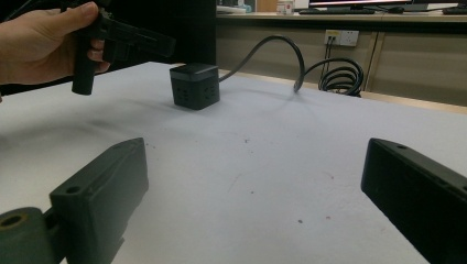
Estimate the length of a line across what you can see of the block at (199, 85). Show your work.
Actual size ≈ 7.4 cm
Endpoints: (171, 87), (219, 85)
Size in the image = √((219 − 171)² + (87 − 85)²) = 48 px
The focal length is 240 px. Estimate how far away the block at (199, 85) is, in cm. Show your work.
Depth = focal length × actual size / size in the image = 240 × 7.4 / 48 = 37.0 cm
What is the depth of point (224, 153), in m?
0.262
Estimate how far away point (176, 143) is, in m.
0.282
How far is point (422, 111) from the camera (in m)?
0.341
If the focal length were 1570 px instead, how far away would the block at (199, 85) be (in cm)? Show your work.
Depth = focal length × actual size / size in the image = 1570 × 7.4 / 48 = 242.0 cm
